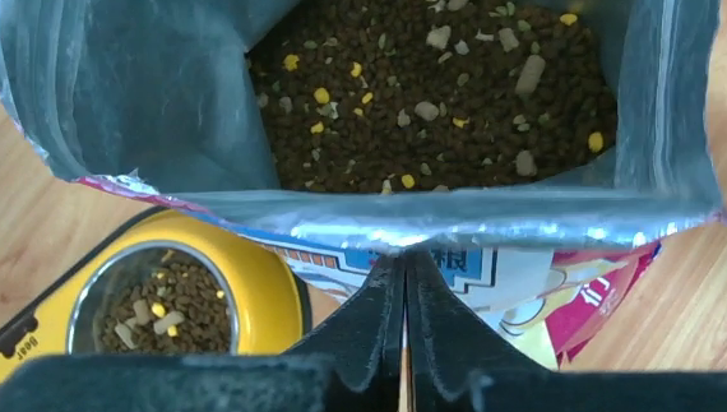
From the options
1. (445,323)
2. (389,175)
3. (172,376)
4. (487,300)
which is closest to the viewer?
(172,376)

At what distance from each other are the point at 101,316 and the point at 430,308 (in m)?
0.41

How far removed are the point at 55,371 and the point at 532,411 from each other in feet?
0.10

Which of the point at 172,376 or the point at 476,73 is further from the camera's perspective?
the point at 476,73

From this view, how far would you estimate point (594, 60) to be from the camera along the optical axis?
0.976 ft

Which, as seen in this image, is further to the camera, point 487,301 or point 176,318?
point 176,318

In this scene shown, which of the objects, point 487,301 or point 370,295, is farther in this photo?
point 487,301

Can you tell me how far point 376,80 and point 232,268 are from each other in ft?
0.57

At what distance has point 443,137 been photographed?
1.069ft

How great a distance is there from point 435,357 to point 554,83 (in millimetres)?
263

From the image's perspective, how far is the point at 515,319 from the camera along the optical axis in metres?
0.24

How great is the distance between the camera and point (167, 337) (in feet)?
1.42

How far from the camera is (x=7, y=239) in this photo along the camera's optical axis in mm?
523

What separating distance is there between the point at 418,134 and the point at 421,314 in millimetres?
245

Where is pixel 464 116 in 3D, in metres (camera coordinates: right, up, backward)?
(0.060, 0.053, -0.321)

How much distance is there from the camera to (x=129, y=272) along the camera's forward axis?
446 millimetres

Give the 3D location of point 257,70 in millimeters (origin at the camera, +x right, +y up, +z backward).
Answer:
(-68, 88, -363)

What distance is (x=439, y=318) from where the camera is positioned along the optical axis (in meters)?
0.09

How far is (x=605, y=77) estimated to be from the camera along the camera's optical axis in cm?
29.6

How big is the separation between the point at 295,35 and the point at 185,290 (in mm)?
214

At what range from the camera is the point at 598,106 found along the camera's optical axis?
295 millimetres

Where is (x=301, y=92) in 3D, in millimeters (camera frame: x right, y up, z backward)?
(-39, 72, -355)

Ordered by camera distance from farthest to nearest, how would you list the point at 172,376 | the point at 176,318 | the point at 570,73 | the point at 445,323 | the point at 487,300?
1. the point at 176,318
2. the point at 570,73
3. the point at 487,300
4. the point at 445,323
5. the point at 172,376
